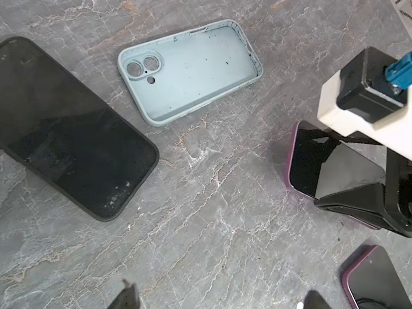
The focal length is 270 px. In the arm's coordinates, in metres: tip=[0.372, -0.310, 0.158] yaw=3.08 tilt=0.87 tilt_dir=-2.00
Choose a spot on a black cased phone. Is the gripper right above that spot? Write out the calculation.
Black cased phone: pixel (50, 129)
Where the gripper would land: (148, 270)
Error right in the picture ~ -0.085 m
Error up in the picture ~ 0.099 m
Picture right, in the arm's axes = (cos(yaw), sin(yaw)) = (cos(3.08), sin(3.08)) = (-0.998, 0.062)
Picture up, in the arm's axes = (-sin(yaw), cos(yaw)) = (-0.062, -0.998)
Move = error right * picture right + error up * picture up = -0.085 * (-0.998, 0.062) + 0.099 * (-0.062, -0.998) = (0.079, -0.104) m
New position = tip + move = (0.372, -0.310) + (0.079, -0.104) = (0.451, -0.414) m
Length of the move = sqrt(0.079**2 + (-0.104)**2) = 0.131 m
Lined up (within 0.02 m)? 0.131 >= 0.02, so no
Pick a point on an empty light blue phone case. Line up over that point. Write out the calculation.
Empty light blue phone case: pixel (189, 71)
Where the gripper would land: (148, 270)
Error right in the picture ~ 0.026 m
Error up in the picture ~ 0.179 m
Picture right, in the arm's axes = (cos(yaw), sin(yaw)) = (cos(3.08), sin(3.08)) = (-0.998, 0.062)
Picture up, in the arm's axes = (-sin(yaw), cos(yaw)) = (-0.062, -0.998)
Move = error right * picture right + error up * picture up = 0.026 * (-0.998, 0.062) + 0.179 * (-0.062, -0.998) = (-0.037, -0.177) m
New position = tip + move = (0.372, -0.310) + (-0.037, -0.177) = (0.335, -0.487) m
Length of the move = sqrt((-0.037)**2 + (-0.177)**2) = 0.181 m
Lined up to begin with (within 0.02 m)? 0.181 >= 0.02, so no
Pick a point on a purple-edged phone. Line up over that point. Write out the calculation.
Purple-edged phone: pixel (327, 166)
Where the gripper would land: (148, 270)
Error right in the picture ~ 0.158 m
Error up in the picture ~ 0.085 m
Picture right, in the arm's axes = (cos(yaw), sin(yaw)) = (cos(3.08), sin(3.08)) = (-0.998, 0.062)
Picture up, in the arm's axes = (-sin(yaw), cos(yaw)) = (-0.062, -0.998)
Move = error right * picture right + error up * picture up = 0.158 * (-0.998, 0.062) + 0.085 * (-0.062, -0.998) = (-0.163, -0.075) m
New position = tip + move = (0.372, -0.310) + (-0.163, -0.075) = (0.209, -0.385) m
Length of the move = sqrt((-0.163)**2 + (-0.075)**2) = 0.179 m
Lined up to begin with (within 0.02 m)? 0.179 >= 0.02, so no
